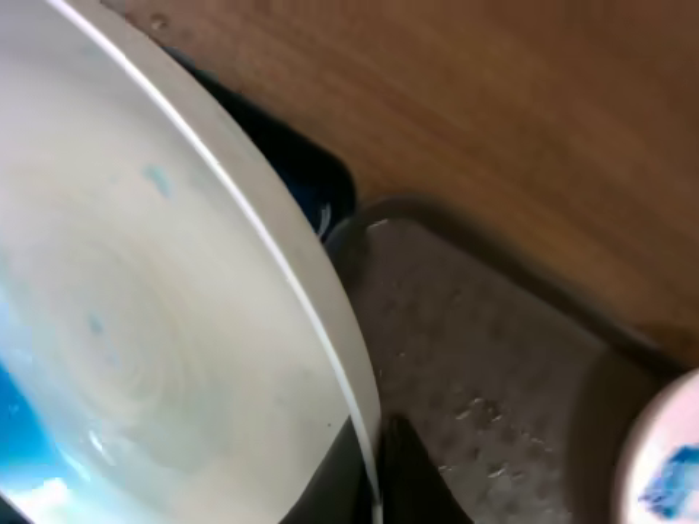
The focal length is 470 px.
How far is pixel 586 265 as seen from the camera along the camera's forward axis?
0.307m

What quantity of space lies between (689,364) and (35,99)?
38.6cm

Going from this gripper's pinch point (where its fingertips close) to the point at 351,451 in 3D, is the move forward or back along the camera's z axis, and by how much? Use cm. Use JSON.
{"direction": "back", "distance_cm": 2.1}

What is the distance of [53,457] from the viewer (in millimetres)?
142

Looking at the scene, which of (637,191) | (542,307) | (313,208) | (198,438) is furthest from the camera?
(637,191)

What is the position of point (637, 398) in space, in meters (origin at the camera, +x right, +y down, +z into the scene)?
(0.189, 0.089, 0.298)

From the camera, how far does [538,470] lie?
0.901 ft

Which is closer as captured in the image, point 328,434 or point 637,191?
point 328,434

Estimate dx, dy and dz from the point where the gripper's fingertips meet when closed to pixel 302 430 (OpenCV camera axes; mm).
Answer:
(-16, 2, 8)

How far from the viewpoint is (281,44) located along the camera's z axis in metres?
0.281

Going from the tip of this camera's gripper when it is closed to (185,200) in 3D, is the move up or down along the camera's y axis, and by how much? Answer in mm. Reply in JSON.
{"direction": "up", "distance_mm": 47}

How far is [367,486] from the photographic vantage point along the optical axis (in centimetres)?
7.2

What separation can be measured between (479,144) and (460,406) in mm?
164

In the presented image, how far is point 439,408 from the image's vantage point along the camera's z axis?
0.874ft

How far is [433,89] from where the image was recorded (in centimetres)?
30.0

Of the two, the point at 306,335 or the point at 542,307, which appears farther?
the point at 542,307

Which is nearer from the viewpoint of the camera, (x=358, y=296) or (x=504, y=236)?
(x=358, y=296)

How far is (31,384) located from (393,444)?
11.5 cm

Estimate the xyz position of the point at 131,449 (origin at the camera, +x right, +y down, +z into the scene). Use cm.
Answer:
(-5.9, 5.1, 13.2)

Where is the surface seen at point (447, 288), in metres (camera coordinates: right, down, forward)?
(0.059, 0.016, 0.278)

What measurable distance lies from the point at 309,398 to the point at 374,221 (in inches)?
7.21

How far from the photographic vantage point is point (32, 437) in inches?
5.58

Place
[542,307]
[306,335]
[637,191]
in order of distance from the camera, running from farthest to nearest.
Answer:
[637,191] → [542,307] → [306,335]

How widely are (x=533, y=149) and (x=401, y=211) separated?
11.0 cm

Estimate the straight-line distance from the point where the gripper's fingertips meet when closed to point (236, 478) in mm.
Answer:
45

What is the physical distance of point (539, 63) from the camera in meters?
0.324
